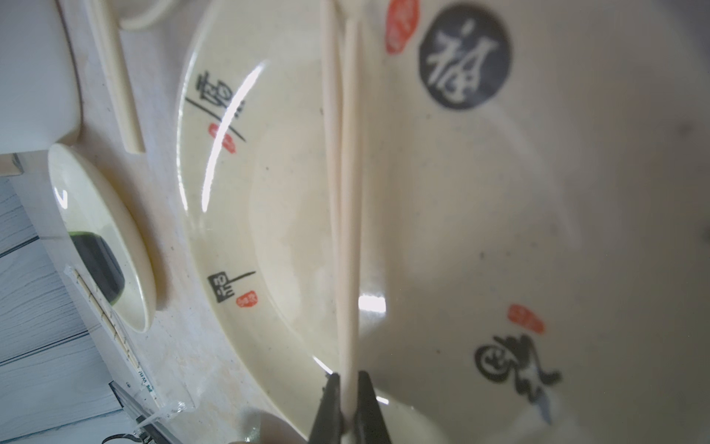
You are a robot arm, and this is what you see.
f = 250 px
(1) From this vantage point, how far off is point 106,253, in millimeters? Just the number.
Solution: 238
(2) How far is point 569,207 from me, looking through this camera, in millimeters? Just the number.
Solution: 48
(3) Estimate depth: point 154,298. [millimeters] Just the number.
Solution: 186
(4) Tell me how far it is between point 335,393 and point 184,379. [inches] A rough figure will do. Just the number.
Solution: 10
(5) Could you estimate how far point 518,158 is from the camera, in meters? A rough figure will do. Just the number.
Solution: 0.05
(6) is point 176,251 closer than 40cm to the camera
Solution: Yes
